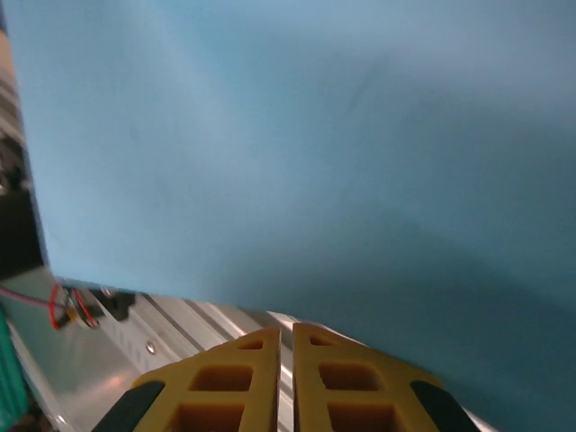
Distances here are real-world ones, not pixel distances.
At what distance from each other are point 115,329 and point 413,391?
0.291m

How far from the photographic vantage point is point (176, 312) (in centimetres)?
22.2

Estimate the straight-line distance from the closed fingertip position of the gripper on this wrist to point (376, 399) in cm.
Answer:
3.8

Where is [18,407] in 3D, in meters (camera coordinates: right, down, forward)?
(-0.487, 0.352, 0.642)

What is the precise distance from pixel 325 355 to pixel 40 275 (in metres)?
0.417

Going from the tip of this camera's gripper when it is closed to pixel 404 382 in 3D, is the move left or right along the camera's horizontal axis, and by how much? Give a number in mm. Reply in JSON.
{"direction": "right", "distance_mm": 21}

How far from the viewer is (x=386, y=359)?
2.83 inches

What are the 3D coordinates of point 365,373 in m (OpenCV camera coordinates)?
(0.016, 0.032, 0.071)

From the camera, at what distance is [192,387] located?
0.063 meters

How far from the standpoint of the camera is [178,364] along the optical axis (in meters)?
0.071

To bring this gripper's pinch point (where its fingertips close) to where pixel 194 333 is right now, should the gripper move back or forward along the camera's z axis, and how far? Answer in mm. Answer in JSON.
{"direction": "forward", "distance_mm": 123}

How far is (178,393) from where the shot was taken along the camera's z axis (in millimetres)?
60

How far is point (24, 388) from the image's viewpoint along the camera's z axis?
0.644m

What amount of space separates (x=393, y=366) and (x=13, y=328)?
708mm

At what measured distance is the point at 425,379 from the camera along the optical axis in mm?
66

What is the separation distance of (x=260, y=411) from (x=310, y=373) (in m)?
0.014

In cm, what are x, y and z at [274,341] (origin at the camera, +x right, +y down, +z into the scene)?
(-0.3, 2.9, 8.1)

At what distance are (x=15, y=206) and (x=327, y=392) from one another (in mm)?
273

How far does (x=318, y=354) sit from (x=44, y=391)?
70.2cm

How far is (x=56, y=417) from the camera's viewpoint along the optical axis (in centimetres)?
58.3

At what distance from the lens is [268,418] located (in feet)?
0.177

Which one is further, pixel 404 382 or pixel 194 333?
pixel 194 333

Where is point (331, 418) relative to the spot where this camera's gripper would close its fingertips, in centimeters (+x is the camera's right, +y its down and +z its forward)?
(0.7, 0.0, -3.5)
